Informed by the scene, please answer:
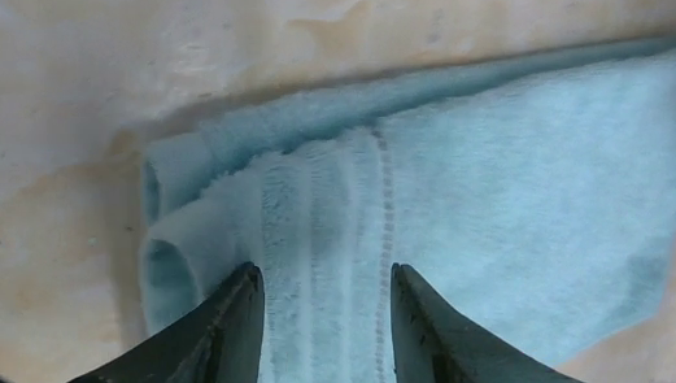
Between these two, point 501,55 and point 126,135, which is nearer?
point 126,135

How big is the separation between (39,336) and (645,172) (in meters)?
0.271

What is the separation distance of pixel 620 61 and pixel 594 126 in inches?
1.13

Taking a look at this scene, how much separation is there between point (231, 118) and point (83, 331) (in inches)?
2.75

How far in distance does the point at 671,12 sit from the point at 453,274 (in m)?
0.190

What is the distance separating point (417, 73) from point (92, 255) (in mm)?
117

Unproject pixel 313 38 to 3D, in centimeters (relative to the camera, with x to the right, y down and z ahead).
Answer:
(-0.7, -4.5, 16.5)

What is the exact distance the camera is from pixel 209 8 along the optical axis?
14.4cm

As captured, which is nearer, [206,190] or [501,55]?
[206,190]

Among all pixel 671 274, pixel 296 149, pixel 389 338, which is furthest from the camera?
pixel 671 274

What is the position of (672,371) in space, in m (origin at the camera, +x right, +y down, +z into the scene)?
(0.278, 0.150, 0.463)

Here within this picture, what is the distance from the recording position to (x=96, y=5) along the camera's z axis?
0.128m

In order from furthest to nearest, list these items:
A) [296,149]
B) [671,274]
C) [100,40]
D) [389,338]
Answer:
[671,274] > [389,338] > [296,149] > [100,40]

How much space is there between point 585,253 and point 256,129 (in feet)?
0.621

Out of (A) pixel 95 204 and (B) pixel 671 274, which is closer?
(A) pixel 95 204

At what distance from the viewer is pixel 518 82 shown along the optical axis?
0.206 m

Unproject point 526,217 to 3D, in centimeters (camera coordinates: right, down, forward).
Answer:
(7.6, 1.1, 22.9)

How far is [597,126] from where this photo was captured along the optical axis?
0.238 m

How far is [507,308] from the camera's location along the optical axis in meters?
0.244

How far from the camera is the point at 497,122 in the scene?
199mm

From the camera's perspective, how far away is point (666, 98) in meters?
0.261

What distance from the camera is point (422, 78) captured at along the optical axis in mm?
191

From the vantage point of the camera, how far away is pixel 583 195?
0.251m
